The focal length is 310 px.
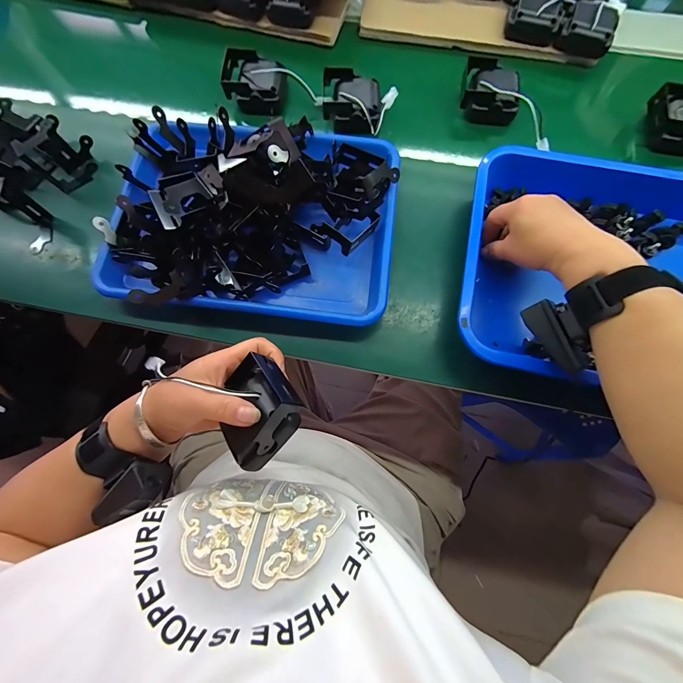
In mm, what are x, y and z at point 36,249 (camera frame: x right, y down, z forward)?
(-379, -114, 386)

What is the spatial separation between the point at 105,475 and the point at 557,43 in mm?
774

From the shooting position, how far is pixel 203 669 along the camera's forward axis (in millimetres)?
170

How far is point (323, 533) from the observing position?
0.236 metres

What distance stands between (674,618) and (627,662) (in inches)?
1.19

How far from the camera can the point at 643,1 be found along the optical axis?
528 mm

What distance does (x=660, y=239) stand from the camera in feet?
1.189

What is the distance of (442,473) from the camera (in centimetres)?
49.5

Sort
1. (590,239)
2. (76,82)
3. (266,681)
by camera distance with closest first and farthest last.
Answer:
(266,681) < (590,239) < (76,82)

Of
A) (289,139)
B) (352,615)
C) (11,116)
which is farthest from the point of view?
(11,116)

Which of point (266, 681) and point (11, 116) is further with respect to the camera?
point (11, 116)

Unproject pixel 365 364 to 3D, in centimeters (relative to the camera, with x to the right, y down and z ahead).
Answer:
(2.8, 2.7, 36.0)

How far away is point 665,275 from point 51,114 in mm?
710

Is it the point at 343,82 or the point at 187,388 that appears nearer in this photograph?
the point at 187,388

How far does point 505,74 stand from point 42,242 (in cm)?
64.9

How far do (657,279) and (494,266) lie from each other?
156mm

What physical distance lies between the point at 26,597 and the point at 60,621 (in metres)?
0.028

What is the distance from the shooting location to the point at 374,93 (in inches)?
16.63

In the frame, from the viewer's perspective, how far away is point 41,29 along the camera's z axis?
2.907 ft

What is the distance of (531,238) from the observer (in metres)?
0.285

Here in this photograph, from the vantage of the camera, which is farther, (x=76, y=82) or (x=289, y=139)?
(x=76, y=82)

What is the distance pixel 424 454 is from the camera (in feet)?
1.656

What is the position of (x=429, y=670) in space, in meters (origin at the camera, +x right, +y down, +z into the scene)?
(0.046, 0.171, 0.161)
